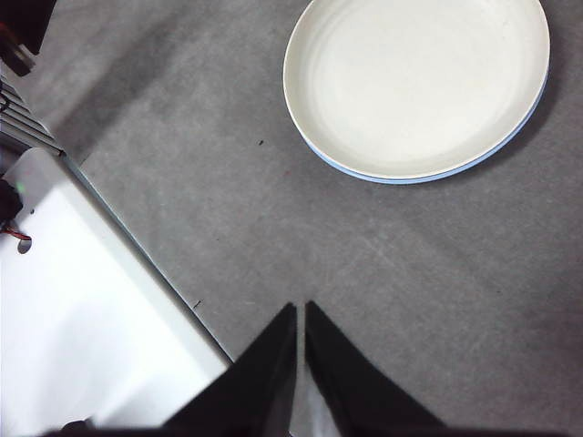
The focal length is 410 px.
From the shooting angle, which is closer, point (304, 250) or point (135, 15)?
point (304, 250)

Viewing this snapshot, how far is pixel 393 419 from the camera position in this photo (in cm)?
6.7

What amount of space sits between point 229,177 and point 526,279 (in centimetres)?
25.6

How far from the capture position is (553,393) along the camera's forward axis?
0.854 ft

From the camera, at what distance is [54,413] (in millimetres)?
370

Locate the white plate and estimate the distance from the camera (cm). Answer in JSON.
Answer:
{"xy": [417, 84], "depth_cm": 34.1}

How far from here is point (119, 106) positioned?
45.6cm

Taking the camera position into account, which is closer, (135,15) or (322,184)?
(322,184)

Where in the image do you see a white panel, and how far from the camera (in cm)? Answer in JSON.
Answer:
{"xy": [82, 328], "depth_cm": 38.6}

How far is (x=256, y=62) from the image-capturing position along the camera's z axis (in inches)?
16.26

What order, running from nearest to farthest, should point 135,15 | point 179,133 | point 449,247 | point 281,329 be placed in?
point 281,329
point 449,247
point 179,133
point 135,15

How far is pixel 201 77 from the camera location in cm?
43.0

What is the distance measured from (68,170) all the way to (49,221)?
0.061m

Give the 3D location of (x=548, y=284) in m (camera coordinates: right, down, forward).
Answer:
(0.168, 0.045, 0.277)

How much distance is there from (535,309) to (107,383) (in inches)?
13.66

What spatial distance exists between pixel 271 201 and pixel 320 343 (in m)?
0.275

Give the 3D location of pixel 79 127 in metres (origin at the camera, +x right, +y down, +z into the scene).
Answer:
(-0.248, -0.102, 0.467)

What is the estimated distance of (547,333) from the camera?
0.886 ft

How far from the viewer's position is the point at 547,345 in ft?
0.880
